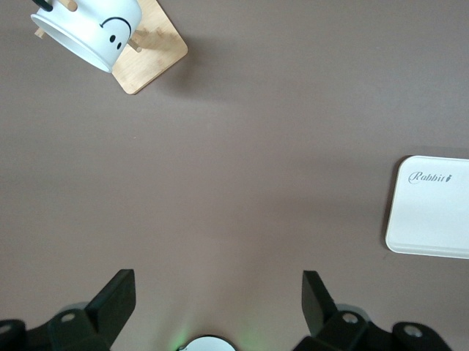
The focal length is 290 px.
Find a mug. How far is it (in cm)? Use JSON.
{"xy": [97, 31], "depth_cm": 31.4}
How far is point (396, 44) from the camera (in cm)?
55.5
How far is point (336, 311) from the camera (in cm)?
11.4
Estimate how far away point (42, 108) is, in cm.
62.2
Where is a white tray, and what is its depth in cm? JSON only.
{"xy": [429, 217], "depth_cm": 61.6}
